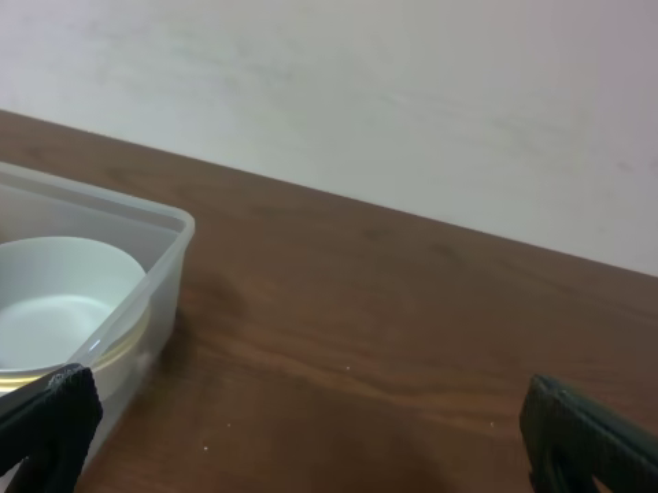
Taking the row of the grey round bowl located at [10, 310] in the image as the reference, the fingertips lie below it.
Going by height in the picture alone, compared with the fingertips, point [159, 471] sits lower.
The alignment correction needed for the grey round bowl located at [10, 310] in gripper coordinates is 19.6 centimetres left and 9.1 centimetres down.
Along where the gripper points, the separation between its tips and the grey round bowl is 17.6 centimetres.
